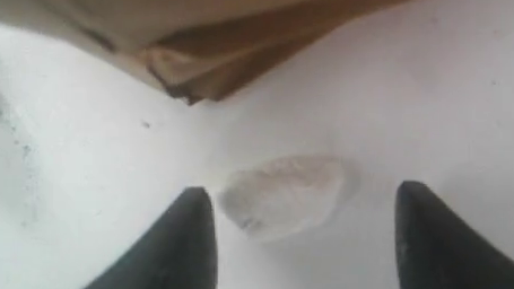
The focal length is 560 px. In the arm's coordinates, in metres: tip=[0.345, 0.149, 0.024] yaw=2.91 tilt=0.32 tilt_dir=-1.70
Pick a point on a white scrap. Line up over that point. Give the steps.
White scrap: pixel (279, 196)
Spot straight below the gripper: (292, 205)
Gap right in the picture ≈ -0.004 m
Gap up in the picture ≈ 0.002 m
Picture right, in the arm's axes = (cos(yaw), sin(yaw)) = (cos(2.91), sin(2.91)) = (-0.973, 0.230)
Picture up, in the arm's axes = (-sin(yaw), cos(yaw)) = (-0.230, -0.973)
Move = gap right * picture right + gap up * picture up = -0.004 * (-0.973, 0.230) + 0.002 * (-0.230, -0.973) = (0.003, -0.003) m
Goal = tip + move = (0.345, 0.149) + (0.003, -0.003) = (0.348, 0.146) m
Length of the move = sqrt(0.003^2 + (-0.003)^2) = 0.004 m
Already lined up (within 0.02 m)? 0.004 < 0.02, so yes
